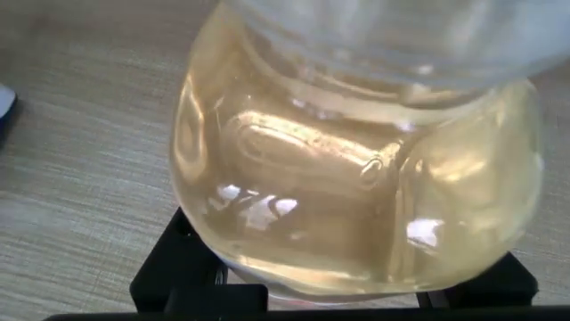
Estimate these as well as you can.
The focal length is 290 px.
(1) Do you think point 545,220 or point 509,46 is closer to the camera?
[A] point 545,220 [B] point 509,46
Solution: A
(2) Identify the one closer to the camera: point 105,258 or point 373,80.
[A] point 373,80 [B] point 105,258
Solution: B
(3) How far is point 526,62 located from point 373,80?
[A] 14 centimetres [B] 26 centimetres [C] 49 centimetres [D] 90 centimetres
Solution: A
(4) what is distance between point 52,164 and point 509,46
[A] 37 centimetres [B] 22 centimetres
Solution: A
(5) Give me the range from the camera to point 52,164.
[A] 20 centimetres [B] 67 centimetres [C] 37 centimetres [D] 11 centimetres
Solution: A
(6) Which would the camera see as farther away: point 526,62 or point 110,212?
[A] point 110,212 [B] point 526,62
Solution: B
